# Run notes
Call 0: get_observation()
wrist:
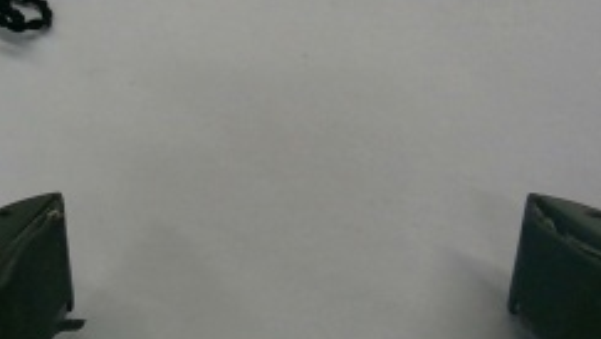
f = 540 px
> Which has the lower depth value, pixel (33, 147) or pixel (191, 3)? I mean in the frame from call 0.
pixel (33, 147)
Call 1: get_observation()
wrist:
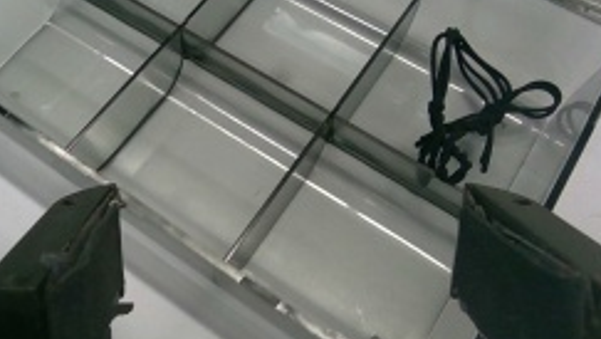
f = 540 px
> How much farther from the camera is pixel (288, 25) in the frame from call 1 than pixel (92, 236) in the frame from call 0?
9.8 centimetres
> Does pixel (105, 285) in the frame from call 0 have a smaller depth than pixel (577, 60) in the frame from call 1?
yes
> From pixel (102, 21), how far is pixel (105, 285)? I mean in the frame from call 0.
7.9 centimetres
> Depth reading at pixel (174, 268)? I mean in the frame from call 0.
10.9 centimetres
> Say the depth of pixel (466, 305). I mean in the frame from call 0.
10.9 centimetres
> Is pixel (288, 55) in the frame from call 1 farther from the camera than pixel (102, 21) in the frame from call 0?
yes
